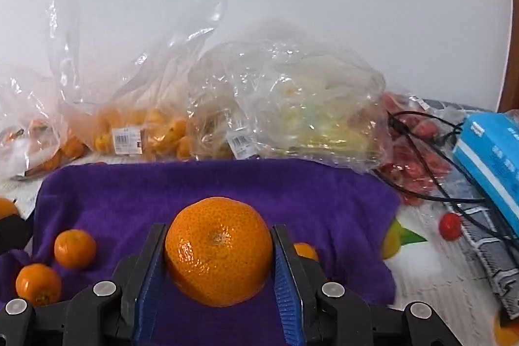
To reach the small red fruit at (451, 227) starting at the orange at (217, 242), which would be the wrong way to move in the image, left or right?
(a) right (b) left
b
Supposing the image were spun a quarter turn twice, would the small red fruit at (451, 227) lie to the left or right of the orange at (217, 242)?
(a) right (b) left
b
